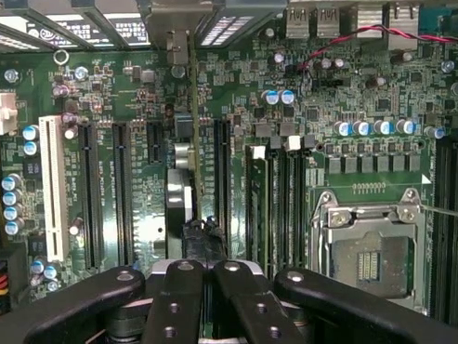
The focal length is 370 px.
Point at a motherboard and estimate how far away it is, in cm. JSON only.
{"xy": [306, 152], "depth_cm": 21.8}
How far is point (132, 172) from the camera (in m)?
0.23
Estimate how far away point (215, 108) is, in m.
0.23
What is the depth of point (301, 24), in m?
0.21
